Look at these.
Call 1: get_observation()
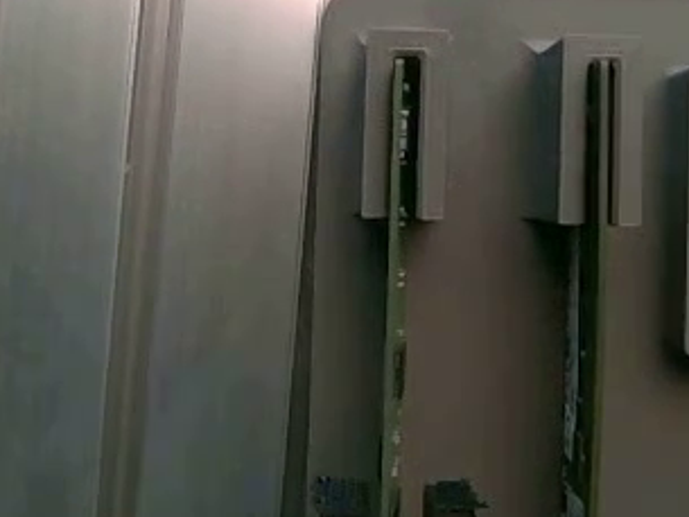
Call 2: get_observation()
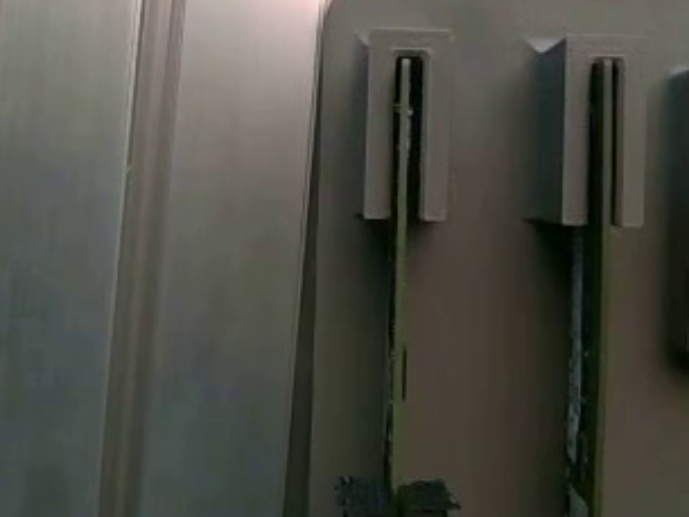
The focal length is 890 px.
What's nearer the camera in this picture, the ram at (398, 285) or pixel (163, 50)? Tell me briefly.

The ram at (398, 285) is nearer the lens.

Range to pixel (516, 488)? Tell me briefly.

Maybe 18.8cm.

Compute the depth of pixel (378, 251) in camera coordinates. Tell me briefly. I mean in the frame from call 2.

Roughly 18.8cm from the viewpoint.

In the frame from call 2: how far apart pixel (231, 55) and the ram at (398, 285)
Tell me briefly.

Straight line: 6.5cm.

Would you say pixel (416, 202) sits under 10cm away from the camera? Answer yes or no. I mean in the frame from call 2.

no

